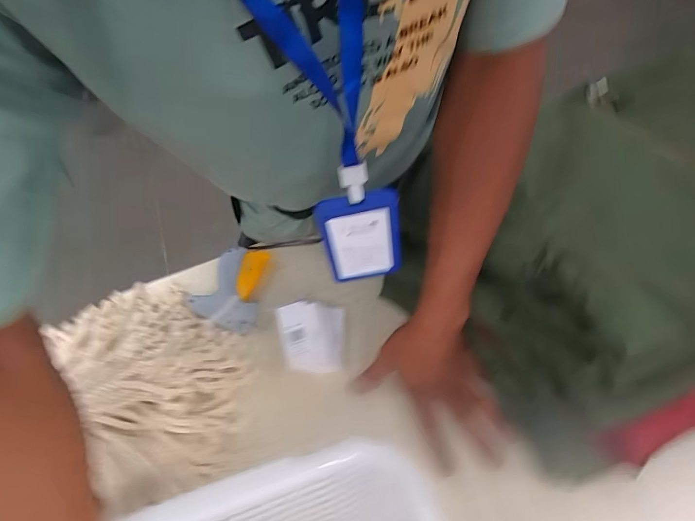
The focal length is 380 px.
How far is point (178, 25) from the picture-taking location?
198 millimetres

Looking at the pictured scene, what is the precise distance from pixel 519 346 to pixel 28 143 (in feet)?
1.278

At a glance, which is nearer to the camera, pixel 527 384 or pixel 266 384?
pixel 527 384

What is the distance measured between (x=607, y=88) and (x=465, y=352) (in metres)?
0.395

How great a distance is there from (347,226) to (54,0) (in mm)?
223

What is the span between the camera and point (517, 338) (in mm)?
360

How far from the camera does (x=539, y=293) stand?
344mm

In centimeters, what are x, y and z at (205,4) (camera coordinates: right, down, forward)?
(-7.2, -13.0, 19.3)

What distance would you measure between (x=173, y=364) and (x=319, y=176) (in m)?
0.271

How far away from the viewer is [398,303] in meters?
0.486

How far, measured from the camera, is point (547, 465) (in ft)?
1.169

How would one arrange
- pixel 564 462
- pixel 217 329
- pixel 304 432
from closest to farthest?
pixel 564 462 → pixel 304 432 → pixel 217 329

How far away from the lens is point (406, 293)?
48.1cm

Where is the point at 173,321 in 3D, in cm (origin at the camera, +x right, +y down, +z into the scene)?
(-22.5, 7.8, 49.0)

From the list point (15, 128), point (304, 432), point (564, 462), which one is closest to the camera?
point (15, 128)

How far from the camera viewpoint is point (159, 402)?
1.354ft

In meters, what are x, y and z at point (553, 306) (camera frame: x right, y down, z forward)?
(0.180, 0.040, 0.333)

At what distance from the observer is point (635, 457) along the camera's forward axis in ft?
1.017

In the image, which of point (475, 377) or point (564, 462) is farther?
point (475, 377)

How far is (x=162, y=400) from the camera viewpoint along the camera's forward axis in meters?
0.414

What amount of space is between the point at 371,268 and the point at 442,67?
18.4cm

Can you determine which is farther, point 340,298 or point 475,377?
point 340,298

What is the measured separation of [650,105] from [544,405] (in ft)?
1.340
